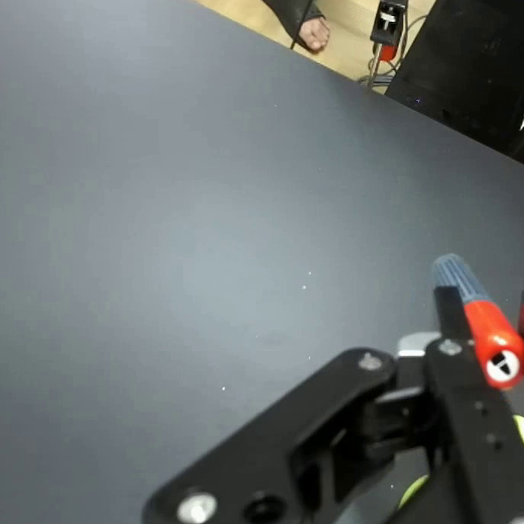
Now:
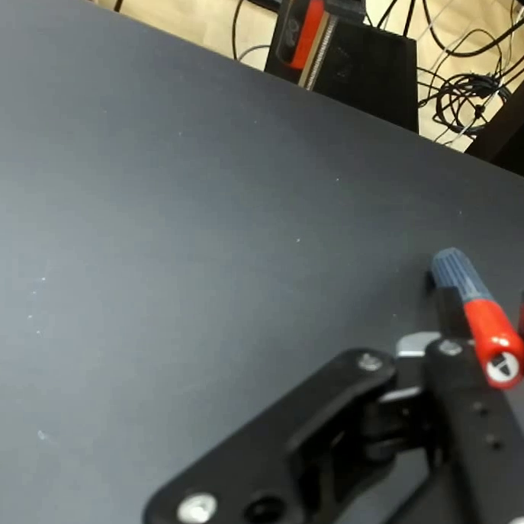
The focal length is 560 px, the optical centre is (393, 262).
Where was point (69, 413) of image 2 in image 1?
[195, 216]
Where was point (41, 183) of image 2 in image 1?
[206, 121]
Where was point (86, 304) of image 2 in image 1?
[211, 176]
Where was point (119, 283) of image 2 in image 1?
[227, 170]
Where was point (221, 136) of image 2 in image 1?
[296, 106]
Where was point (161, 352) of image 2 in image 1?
[236, 202]
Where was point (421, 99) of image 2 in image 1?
out of view
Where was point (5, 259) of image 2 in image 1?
[186, 152]
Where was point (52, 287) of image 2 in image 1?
[200, 167]
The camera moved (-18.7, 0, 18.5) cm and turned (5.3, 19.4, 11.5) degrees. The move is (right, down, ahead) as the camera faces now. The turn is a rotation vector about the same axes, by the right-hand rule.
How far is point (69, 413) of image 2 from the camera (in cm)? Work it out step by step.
Match in image 1: (195, 216)
Lens distortion: small
With the camera's turn undone = (195, 216) rotated by (-5.3, -19.4, -11.5) degrees = (-58, 335)
Shift in x = -58 - 69 = -127 px
Pixels from centre = -58 - 393 = -451 px
Depth = (focal length · move right - pixels from centre · move ahead) / shift = (560 · (-18.7) - (-451) · 18.5) / (-127) = (-10472 - (-8343.5)) / (-127) = -2128.5 / (-127) = 16.8 cm
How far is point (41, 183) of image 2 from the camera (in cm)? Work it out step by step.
Match in image 1: (206, 121)
Lens distortion: small
With the camera's turn undone = (206, 121) rotated by (-5.3, -19.4, -11.5) degrees = (-61, 221)
Shift in x = -61 - 41 = -102 px
Pixels from centre = -61 - 393 = -454 px
Depth = (focal length · move right - pixels from centre · move ahead) / shift = (560 · (-18.7) - (-454) · 18.5) / (-102) = (-10472 - (-8399)) / (-102) = -2073 / (-102) = 20.3 cm
